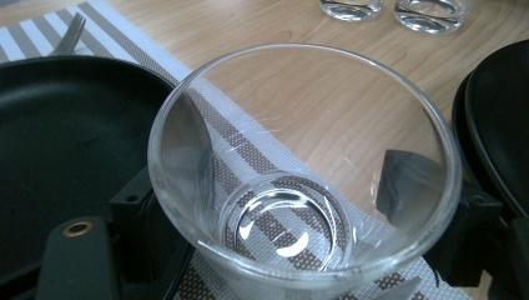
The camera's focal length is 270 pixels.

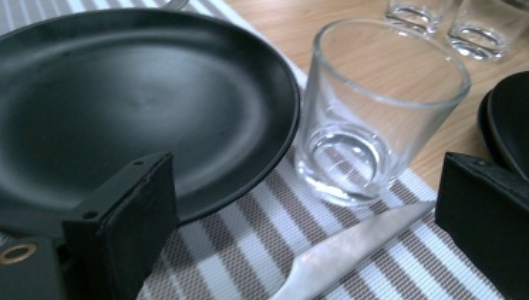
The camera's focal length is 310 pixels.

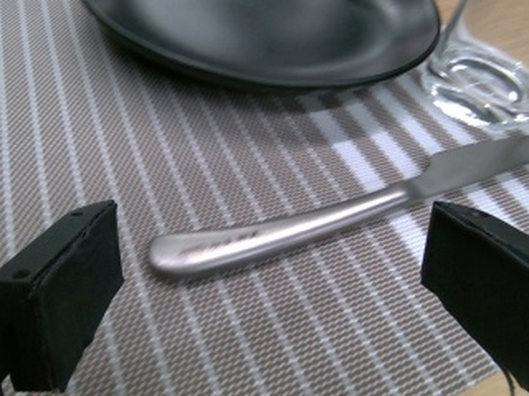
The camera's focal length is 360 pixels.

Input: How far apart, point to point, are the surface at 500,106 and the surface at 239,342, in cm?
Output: Approximately 19.3 centimeters.
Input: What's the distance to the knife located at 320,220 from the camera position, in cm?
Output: 14.3 centimeters.
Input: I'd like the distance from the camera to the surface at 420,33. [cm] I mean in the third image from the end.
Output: Close to 25.3 centimeters.
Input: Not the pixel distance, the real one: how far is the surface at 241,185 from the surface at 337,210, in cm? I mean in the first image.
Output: Straight line: 4.7 centimeters.
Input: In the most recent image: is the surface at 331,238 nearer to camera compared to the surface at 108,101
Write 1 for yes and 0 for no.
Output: 1
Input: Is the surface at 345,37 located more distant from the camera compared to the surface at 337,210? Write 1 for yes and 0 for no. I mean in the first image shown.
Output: 1
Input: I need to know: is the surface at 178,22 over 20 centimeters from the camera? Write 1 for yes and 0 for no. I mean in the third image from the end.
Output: 1
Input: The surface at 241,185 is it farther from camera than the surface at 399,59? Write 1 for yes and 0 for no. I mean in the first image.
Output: 0
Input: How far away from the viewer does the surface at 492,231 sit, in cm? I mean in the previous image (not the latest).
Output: Depth: 7.3 centimeters.
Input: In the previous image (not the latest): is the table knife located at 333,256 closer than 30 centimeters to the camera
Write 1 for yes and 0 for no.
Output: 1
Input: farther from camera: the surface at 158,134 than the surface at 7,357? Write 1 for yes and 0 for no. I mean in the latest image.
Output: 1
